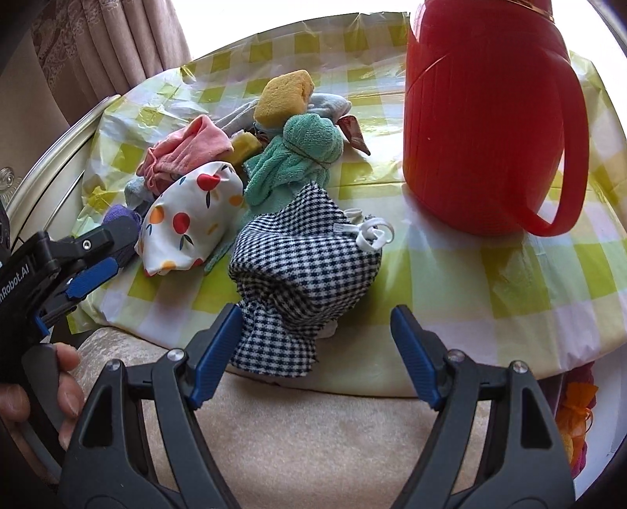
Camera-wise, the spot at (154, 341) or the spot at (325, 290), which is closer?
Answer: The spot at (325, 290)
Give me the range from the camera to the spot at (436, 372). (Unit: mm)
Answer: Approximately 65 millimeters
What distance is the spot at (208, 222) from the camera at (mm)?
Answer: Approximately 180 millimeters
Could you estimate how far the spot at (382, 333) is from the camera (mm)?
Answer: Approximately 134 millimeters
